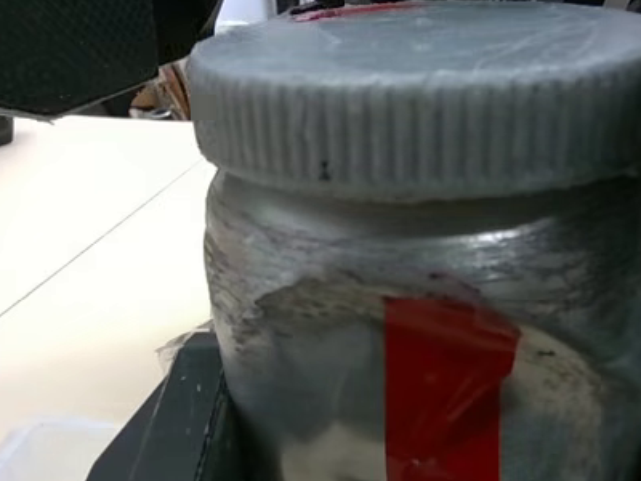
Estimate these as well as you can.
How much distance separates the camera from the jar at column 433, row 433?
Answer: approximately 5.9 centimeters
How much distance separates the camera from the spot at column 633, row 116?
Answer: approximately 5.3 centimeters
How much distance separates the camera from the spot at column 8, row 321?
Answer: approximately 37.8 centimeters
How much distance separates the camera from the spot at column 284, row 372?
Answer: approximately 6.2 centimeters
